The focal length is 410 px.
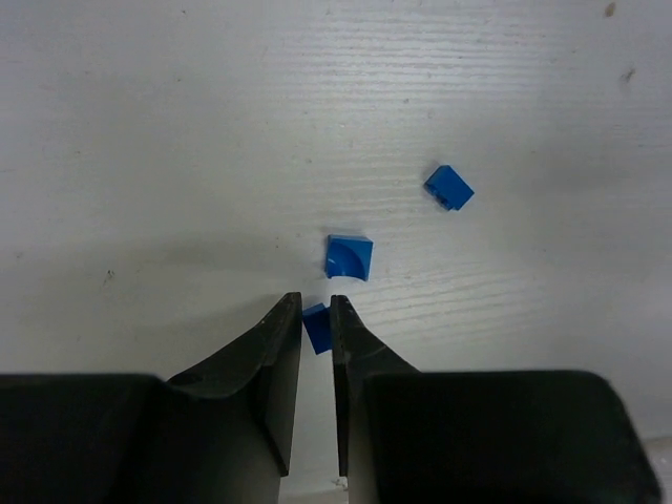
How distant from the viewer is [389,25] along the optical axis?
149 mm

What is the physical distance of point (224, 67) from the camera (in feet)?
0.470

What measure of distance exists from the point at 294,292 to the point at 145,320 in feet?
0.191

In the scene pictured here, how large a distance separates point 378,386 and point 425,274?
0.453ft

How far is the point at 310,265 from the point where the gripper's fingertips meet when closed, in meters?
0.019

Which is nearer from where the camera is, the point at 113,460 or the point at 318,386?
the point at 113,460

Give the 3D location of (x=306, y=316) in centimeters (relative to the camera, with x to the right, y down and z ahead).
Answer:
(-1.2, 2.2, 15.4)

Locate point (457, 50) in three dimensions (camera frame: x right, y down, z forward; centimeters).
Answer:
(4.5, -7.9, 15.5)

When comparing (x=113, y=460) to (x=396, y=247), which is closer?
(x=113, y=460)

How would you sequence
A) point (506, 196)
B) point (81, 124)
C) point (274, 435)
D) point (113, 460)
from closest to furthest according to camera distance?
point (113, 460) → point (274, 435) → point (81, 124) → point (506, 196)

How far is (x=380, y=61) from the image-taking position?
0.151 m

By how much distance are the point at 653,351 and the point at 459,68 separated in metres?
0.164

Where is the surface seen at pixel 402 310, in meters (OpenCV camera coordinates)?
(0.027, 0.022, 0.172)

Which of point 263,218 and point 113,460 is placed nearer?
point 113,460

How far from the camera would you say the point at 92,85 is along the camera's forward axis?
13.8 centimetres

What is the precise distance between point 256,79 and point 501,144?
0.323 feet

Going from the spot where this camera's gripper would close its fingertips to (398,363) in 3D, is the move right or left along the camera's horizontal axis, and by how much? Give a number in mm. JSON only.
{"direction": "right", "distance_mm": 18}

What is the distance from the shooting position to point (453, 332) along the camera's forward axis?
178 mm

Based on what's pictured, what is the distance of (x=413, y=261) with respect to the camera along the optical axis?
0.168 m

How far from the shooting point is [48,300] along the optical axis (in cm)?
14.9

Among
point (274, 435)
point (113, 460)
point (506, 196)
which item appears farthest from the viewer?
point (506, 196)

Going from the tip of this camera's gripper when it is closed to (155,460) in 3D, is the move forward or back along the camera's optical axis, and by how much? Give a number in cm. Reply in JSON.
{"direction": "back", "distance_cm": 11.3}

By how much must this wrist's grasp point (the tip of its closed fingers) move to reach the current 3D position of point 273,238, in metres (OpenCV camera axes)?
(-0.019, -0.024, 0.008)

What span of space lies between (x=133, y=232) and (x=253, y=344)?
8.2cm

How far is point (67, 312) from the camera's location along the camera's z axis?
0.150m

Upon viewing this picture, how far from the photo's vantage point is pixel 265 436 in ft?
0.231
